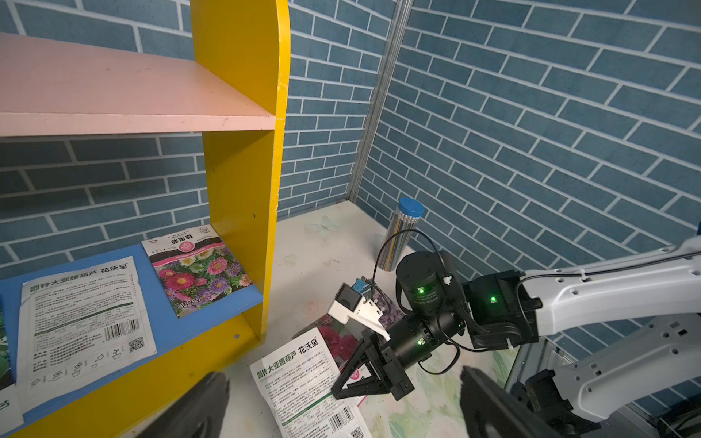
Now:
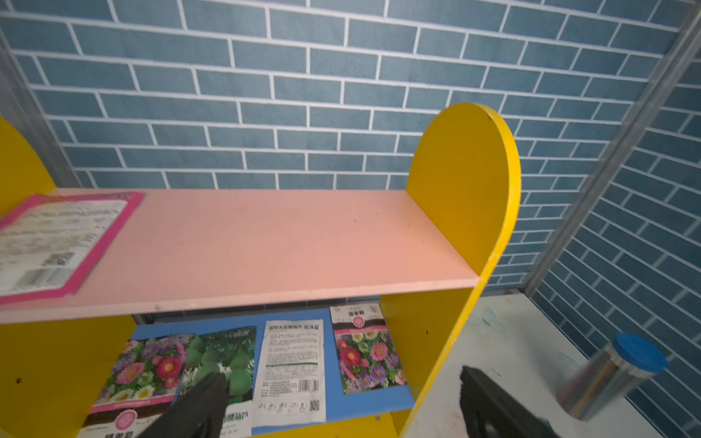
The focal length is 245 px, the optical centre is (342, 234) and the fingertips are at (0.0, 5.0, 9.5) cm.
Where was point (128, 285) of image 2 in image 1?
out of view
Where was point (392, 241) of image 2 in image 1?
[170, 89]
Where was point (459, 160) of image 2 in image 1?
out of view
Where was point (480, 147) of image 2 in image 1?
out of view
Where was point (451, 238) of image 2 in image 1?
[245, 90]
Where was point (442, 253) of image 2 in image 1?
[233, 99]
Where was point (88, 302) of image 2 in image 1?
out of view
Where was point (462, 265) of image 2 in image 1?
[257, 108]
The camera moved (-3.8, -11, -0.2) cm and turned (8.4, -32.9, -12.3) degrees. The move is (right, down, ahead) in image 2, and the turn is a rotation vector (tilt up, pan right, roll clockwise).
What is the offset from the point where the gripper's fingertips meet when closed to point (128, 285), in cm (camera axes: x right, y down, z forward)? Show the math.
Match in image 1: out of view, so can't triangulate
Estimated depth ≈ 20.6 cm
Right of the camera ≈ -18.0 cm
Down from the camera ≈ 4.0 cm
Offset = (right, down, depth) - fingertips = (-18.0, 4.0, 20.6) - (0.0, 5.0, 9.5) = (-18.0, -1.0, 11.1) cm
Between the fingers? no
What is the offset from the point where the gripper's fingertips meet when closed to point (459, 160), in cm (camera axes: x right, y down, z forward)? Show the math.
Match in image 1: out of view, so can't triangulate
Estimated depth ≈ 27.6 cm
Right of the camera ≈ 13.2 cm
Down from the camera ≈ -7.8 cm
Offset = (right, down, depth) - fingertips = (13.2, -7.8, 27.6) - (0.0, 5.0, 9.5) = (13.2, -12.8, 18.1) cm
Between the fingers? no
